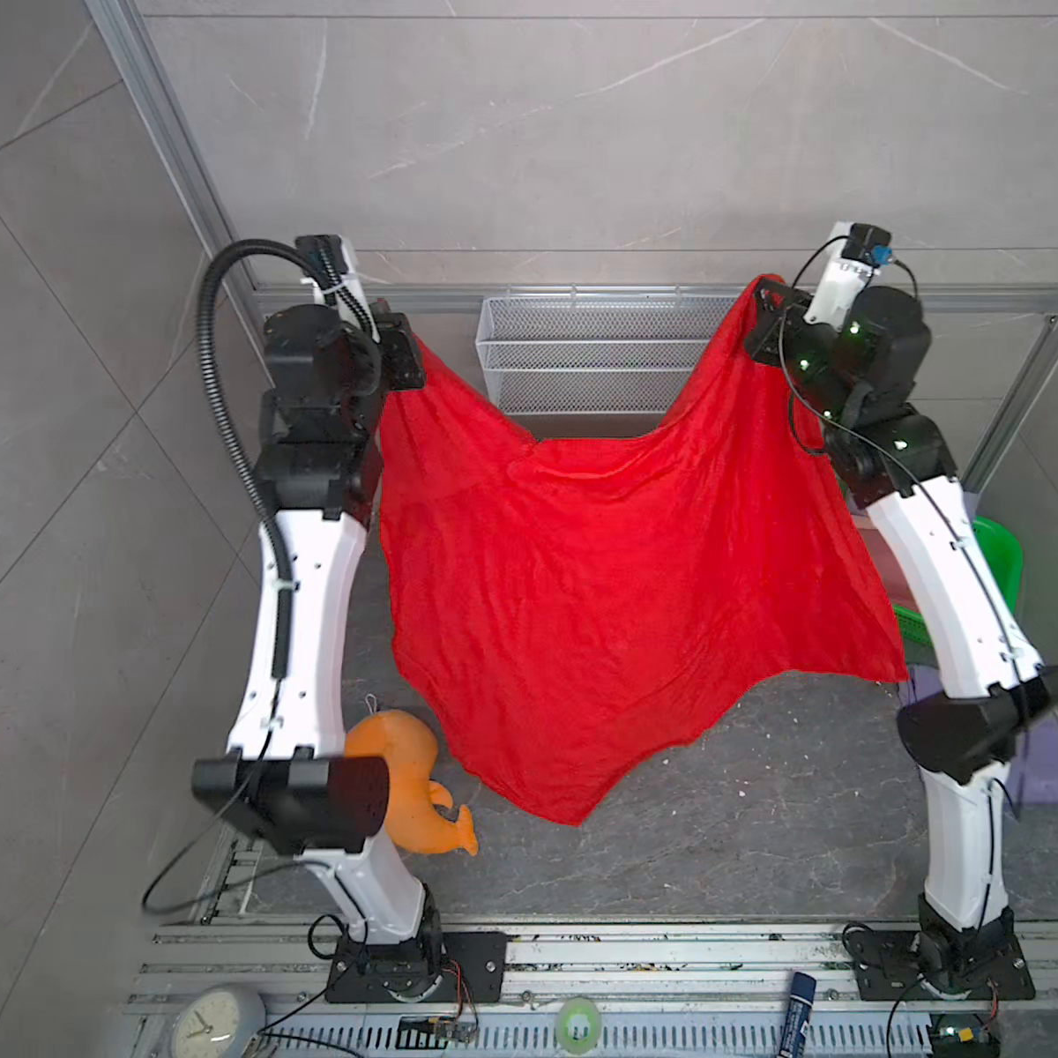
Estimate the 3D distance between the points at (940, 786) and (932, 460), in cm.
30.0
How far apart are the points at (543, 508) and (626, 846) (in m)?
0.466
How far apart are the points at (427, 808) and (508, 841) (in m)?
0.114
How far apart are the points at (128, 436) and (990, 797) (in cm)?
96.8
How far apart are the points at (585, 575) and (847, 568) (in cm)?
29.1
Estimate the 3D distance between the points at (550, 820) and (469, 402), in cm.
53.0
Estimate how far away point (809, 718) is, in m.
0.955
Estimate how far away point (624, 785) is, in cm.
88.7
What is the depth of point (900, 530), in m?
0.545
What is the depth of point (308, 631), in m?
0.457
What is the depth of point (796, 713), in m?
0.963
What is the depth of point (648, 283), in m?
0.911
